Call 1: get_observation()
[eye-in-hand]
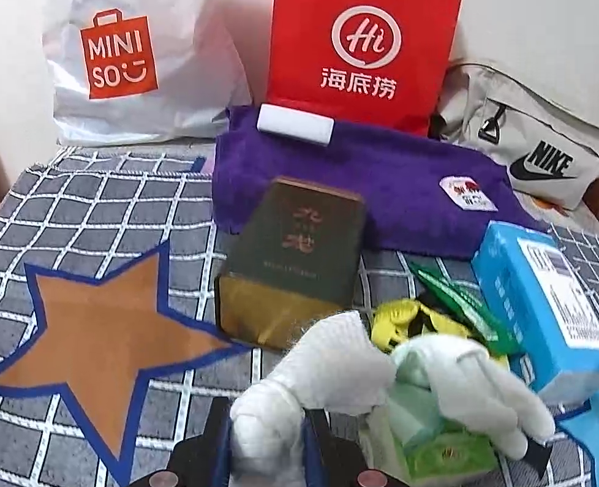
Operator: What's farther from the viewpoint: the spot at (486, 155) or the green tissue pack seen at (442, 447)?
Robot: The spot at (486, 155), I'd say.
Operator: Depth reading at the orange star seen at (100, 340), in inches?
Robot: The orange star seen at (100, 340) sits about 8.8 in away.
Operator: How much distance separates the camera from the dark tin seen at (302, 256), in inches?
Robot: That's 8.8 in.
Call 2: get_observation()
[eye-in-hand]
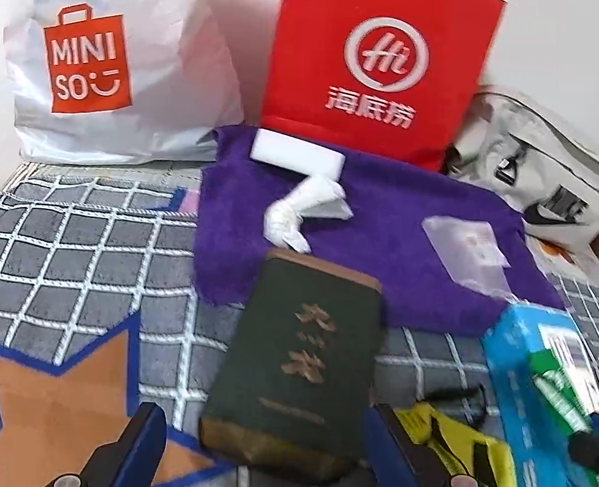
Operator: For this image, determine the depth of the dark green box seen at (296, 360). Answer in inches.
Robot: It's 7.0 in away.
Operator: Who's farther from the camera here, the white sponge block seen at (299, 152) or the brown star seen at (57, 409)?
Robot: It would be the white sponge block.
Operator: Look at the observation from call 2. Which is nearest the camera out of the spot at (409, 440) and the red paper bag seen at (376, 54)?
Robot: That would be the spot at (409, 440).
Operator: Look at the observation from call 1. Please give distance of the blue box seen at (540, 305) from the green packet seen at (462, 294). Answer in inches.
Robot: Looks like 2.6 in.
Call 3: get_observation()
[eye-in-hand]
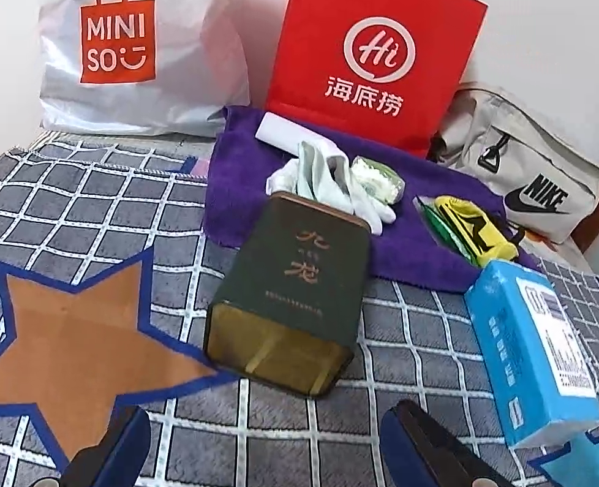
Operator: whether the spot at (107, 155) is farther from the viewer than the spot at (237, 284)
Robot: Yes
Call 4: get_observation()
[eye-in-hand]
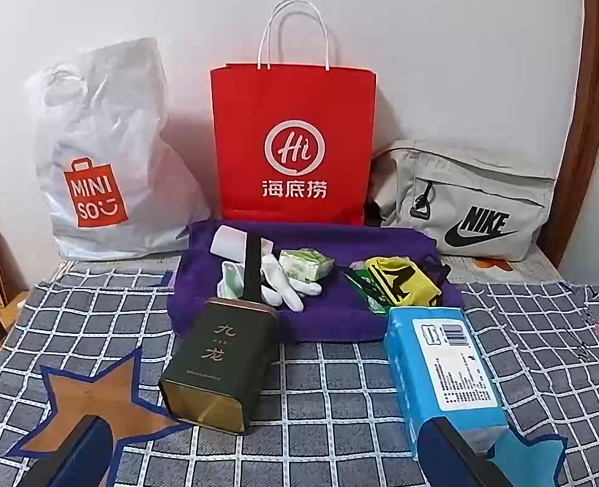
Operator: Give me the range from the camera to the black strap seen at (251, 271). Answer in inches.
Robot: The black strap seen at (251, 271) sits about 18.0 in away.
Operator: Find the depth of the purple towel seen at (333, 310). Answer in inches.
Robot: 16.5 in.
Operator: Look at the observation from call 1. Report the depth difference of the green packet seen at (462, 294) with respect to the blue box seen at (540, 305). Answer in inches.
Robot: It's 1.5 in deeper.
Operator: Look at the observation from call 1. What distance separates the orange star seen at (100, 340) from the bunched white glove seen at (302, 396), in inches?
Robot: They're about 6.9 in apart.
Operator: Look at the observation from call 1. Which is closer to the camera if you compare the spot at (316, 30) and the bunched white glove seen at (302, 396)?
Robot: the bunched white glove seen at (302, 396)
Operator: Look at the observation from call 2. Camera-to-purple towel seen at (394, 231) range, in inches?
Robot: Approximately 15.0 in.
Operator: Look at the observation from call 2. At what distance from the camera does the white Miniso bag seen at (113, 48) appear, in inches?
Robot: The depth is 9.9 in.
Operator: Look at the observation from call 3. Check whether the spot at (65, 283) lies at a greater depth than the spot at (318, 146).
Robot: No
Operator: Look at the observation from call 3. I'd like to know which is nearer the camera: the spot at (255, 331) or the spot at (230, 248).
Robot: Should be the spot at (255, 331).
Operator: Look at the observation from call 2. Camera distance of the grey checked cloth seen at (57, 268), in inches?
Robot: 9.9 in or so.
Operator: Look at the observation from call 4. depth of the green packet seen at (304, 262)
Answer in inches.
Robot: Roughly 18.6 in from the viewpoint.
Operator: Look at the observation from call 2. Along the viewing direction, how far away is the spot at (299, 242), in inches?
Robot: It's 11.4 in away.
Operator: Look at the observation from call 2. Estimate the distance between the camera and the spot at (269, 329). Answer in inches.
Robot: The camera is 7.4 in from the spot at (269, 329).
